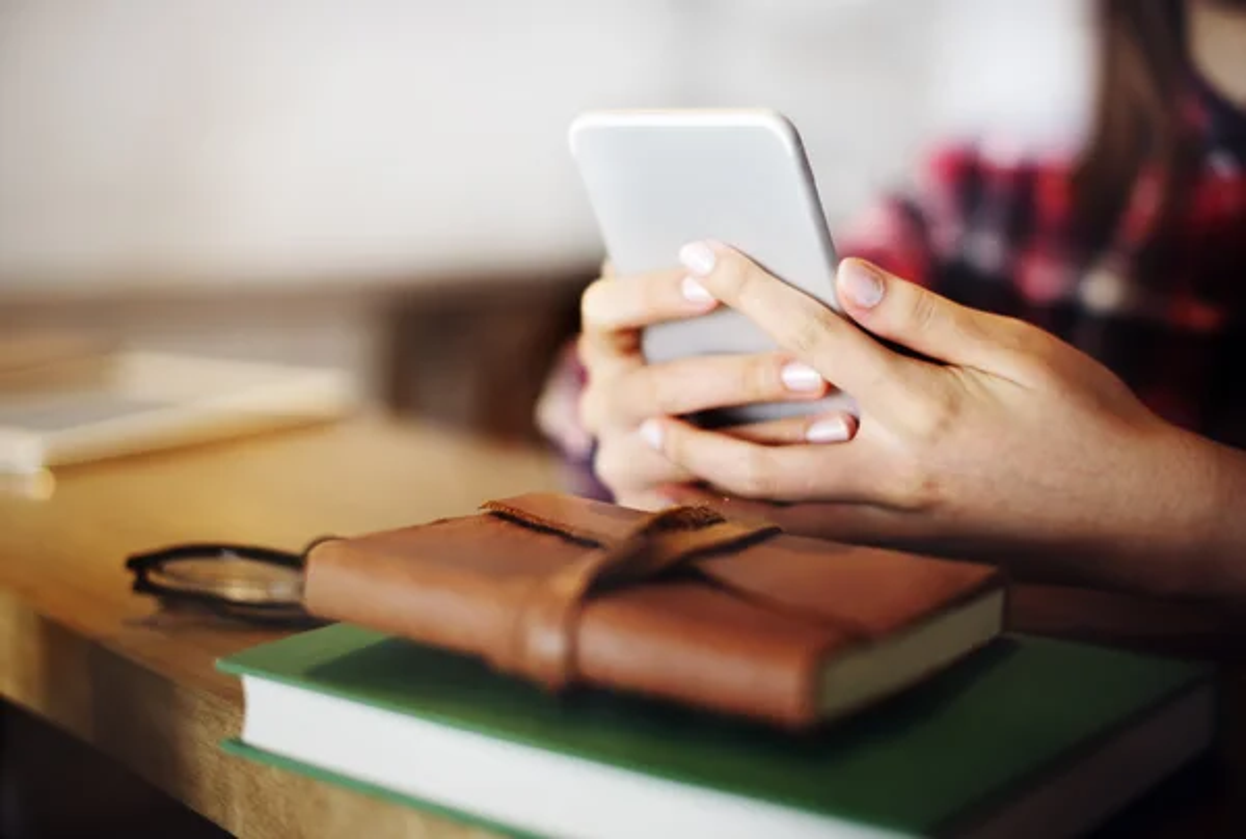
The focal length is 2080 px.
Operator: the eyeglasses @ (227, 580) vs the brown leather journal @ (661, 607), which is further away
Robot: the eyeglasses
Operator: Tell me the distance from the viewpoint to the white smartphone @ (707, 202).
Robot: 600 millimeters
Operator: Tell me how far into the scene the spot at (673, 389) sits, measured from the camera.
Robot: 665 millimeters
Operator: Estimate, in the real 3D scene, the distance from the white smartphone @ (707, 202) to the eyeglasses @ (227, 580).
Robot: 187 millimeters
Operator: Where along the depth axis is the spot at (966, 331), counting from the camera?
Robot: 605 millimeters
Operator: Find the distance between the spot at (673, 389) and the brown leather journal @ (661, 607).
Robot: 209 millimeters
